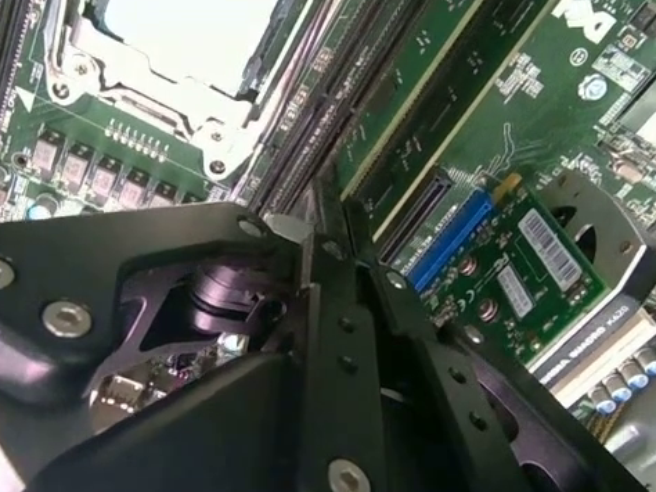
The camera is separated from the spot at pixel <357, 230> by 151 millimeters.
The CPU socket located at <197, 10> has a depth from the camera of 154 millimeters.
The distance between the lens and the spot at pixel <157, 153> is 185 millimeters.
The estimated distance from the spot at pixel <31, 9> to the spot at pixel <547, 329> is 173 millimeters.
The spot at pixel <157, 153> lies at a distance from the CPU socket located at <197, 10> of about 52 millimeters.
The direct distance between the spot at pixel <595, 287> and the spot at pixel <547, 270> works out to 17 millimeters.
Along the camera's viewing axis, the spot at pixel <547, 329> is 144 millimeters out.
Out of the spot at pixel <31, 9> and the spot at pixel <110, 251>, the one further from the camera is the spot at pixel <31, 9>.
